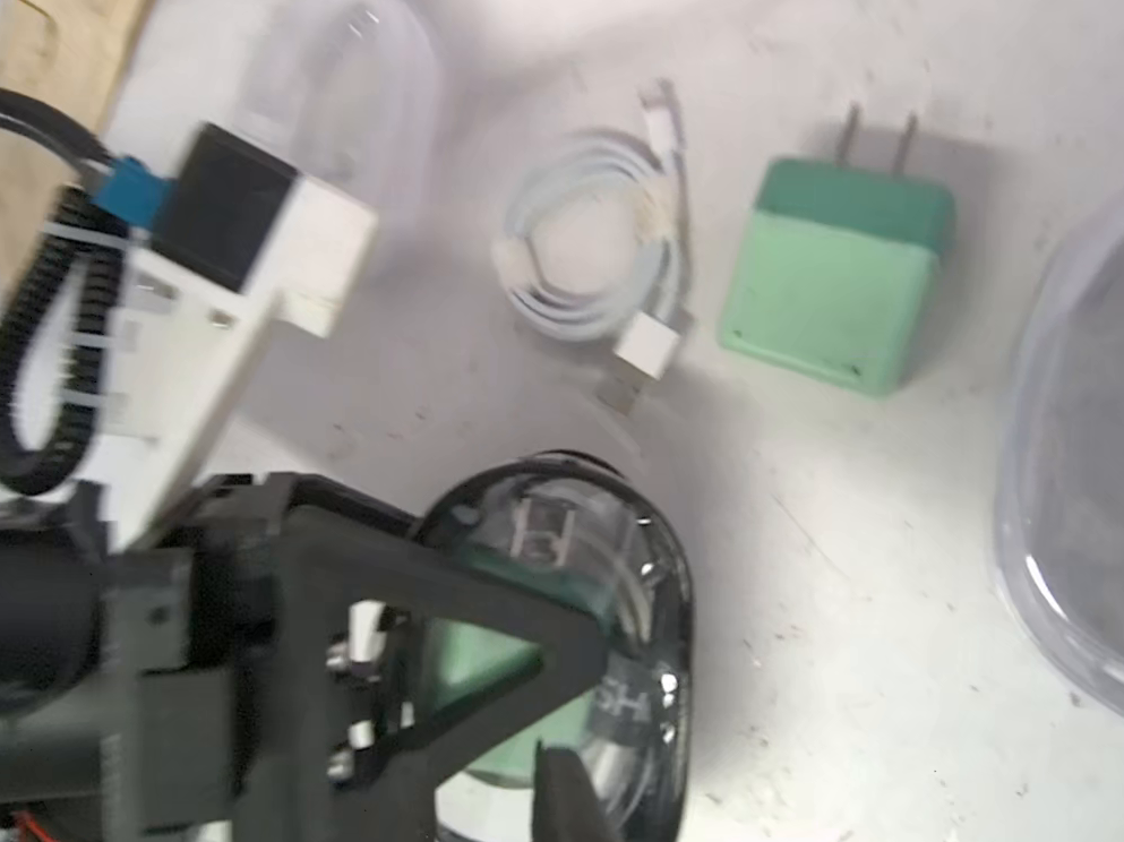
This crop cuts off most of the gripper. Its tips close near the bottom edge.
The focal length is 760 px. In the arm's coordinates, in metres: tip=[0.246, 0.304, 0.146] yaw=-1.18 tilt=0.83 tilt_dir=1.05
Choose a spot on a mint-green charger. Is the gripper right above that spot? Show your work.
Mint-green charger: at (488, 655)
Where the gripper would land: (750, 636)
Offset right in the image ≈ -0.046 m
Offset up in the image ≈ -0.002 m
Image right, in the arm's axes = (cos(yaw), sin(yaw)) = (cos(-1.18), sin(-1.18)) = (0.381, -0.925)
Image up, in the arm's axes = (-sin(yaw), cos(yaw)) = (0.925, 0.381)
Move = offset right * image right + offset up * image up = -0.046 * (0.381, -0.925) + (-0.002) * (0.925, 0.381) = (-0.019, 0.042) m
Goal = tip + move = (0.246, 0.304) + (-0.019, 0.042) = (0.227, 0.346) m
Distance to move = sqrt((-0.019)^2 + 0.042^2) = 0.046 m
Lined up (within 0.02 m)? 0.046 >= 0.02, so no
